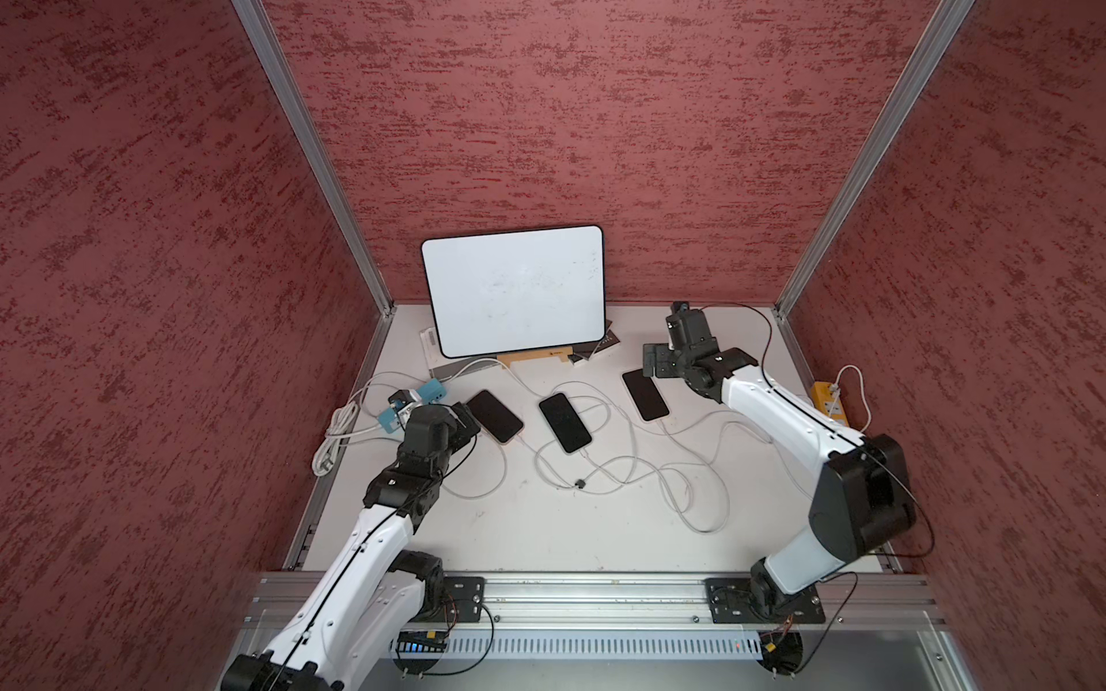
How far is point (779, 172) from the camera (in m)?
0.95
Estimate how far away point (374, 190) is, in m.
0.99
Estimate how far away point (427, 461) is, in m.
0.61
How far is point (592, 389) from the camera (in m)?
1.05
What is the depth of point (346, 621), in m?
0.45
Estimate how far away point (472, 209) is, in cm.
102.9
